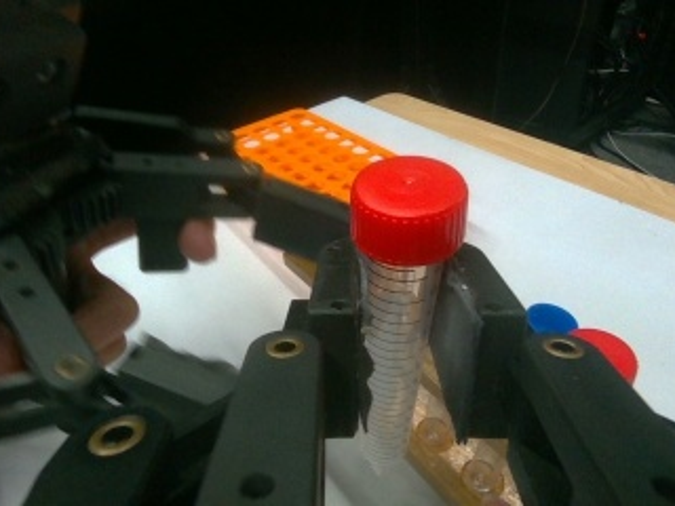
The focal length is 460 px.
Distance of the red cap at [410, 213] from the lens in centimeters? -> approx. 6.6 cm
Order the surface at [574, 321] and the surface at [484, 450] by distance to the camera: which is closest? -> the surface at [574, 321]
Can you tell me which is farther away, the surface at [311, 146] or the wooden rack at [458, 466]? -> the surface at [311, 146]
